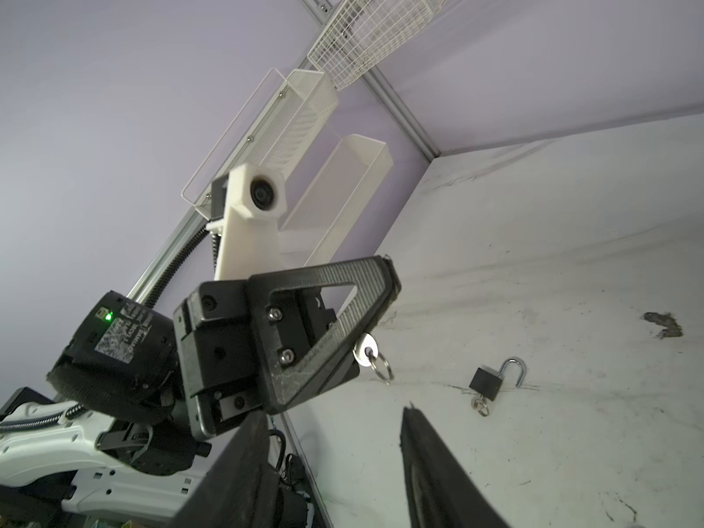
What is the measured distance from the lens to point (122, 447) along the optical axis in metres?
0.21

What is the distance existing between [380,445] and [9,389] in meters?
0.68

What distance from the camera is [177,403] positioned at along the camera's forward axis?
196 millimetres

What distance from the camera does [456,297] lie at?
1.690 ft

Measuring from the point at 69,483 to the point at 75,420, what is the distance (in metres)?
0.13

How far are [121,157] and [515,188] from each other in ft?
2.39

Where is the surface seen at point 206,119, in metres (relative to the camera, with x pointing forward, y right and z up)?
(0.574, -0.297, 0.275)

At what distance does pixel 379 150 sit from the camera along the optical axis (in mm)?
618

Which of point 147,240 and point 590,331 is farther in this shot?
point 147,240

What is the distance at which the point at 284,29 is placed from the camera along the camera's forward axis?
611 mm

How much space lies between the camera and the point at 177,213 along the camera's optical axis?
57.9cm

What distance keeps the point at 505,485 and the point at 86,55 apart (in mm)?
855

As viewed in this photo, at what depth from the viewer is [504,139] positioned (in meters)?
0.66

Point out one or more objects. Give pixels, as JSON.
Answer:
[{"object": "ring", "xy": [383, 368]}]

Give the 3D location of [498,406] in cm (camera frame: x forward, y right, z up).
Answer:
(38.5, 17.9, -16.4)

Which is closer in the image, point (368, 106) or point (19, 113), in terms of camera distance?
point (19, 113)

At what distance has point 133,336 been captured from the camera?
0.18 metres

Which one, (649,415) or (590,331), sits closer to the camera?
(649,415)
